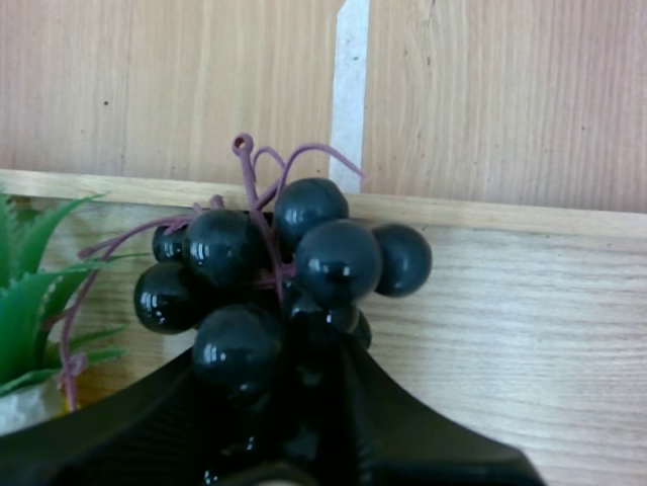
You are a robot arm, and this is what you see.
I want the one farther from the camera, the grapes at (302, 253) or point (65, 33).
Point (65, 33) is farther.
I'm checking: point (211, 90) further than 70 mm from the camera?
yes
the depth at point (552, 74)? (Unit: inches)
Close to 5.7 in.
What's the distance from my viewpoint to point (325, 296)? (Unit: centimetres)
Roughly 8.9 cm.
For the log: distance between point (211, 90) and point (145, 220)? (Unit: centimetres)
5.5 cm
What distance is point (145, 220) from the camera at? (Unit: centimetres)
14.2 cm from the camera.
